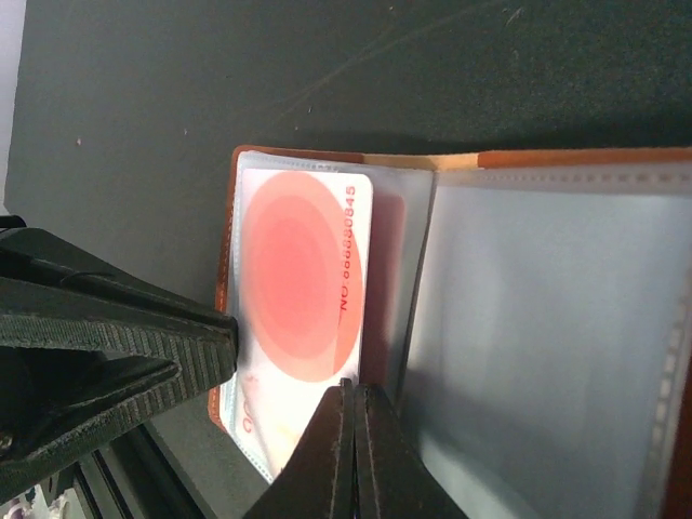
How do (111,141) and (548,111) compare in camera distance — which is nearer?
(548,111)

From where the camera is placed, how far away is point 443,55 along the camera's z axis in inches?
4.02

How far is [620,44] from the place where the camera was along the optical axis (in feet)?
0.253

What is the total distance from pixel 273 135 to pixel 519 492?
0.124 metres

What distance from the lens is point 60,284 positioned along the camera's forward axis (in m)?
0.122

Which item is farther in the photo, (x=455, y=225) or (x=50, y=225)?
(x=50, y=225)

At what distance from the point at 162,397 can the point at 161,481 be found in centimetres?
11.0

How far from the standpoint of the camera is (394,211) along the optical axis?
0.093 meters

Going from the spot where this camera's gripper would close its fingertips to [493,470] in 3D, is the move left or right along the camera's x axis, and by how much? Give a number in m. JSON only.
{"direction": "right", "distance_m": 0.027}

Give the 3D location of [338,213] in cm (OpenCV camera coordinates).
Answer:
(-0.1, -1.1, 9.6)

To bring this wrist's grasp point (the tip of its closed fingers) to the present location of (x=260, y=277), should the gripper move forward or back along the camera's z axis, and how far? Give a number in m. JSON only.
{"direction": "forward", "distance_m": 0.022}

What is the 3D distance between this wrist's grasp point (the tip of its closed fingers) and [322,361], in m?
0.013

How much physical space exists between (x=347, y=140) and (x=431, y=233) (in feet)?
0.145

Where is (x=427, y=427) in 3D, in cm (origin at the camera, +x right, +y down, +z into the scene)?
(1.9, 3.7, 9.4)

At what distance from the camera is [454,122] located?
0.100 metres

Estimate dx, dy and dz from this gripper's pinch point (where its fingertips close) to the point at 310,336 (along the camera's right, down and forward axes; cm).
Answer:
(-1.0, -1.5, 0.9)

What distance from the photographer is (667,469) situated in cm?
6.5

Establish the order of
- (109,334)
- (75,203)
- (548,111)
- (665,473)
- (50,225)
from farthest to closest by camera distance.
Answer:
1. (50,225)
2. (75,203)
3. (109,334)
4. (548,111)
5. (665,473)

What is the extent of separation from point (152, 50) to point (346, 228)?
0.615 ft

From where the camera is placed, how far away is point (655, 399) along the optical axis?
66mm

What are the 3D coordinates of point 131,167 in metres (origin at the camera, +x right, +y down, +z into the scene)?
(-0.115, -0.052, 0.231)

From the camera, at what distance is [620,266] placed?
69 millimetres

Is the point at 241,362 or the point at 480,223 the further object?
the point at 241,362

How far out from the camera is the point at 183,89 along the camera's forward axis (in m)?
0.193

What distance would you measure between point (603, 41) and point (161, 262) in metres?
0.187

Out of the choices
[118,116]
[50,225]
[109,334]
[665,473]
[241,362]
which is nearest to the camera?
[665,473]
